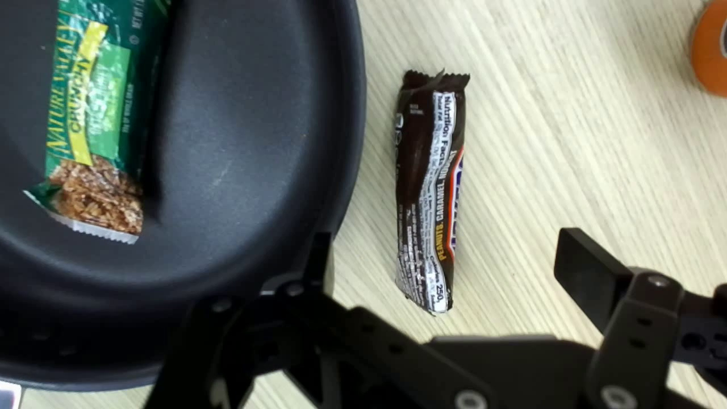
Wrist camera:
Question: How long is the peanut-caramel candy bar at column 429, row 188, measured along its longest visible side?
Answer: Roughly 11.6 centimeters at its longest.

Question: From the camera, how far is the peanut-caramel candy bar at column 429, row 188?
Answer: The depth is 20.5 centimeters.

